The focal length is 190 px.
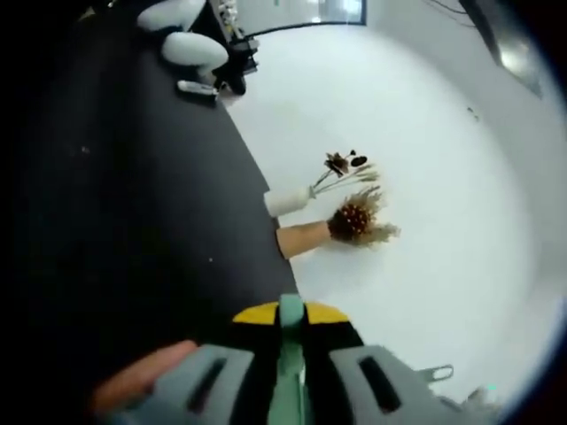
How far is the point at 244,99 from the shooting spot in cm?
87.1

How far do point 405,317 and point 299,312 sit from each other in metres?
0.638

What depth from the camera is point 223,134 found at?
0.864 ft

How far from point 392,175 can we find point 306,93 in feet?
1.981

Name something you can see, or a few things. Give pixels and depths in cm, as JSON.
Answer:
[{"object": "green handle", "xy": [290, 371], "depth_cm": 9.6}]

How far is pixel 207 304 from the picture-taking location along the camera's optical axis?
109mm

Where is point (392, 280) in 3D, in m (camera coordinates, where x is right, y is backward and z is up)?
(0.343, -0.539, -0.223)

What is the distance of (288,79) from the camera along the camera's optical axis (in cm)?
88.3

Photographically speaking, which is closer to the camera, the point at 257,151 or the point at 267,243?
the point at 267,243

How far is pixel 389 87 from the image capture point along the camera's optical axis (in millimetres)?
794

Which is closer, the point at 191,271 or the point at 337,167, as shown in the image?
the point at 191,271

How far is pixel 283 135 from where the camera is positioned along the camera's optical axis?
2.481 feet

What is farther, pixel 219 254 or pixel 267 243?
pixel 267 243

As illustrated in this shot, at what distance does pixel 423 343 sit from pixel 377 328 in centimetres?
23.6

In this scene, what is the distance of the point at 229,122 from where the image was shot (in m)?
0.314

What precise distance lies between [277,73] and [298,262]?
1094mm

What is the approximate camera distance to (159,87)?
0.094 metres

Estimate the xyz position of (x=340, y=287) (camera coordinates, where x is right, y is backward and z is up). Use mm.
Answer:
(159, -561, -237)
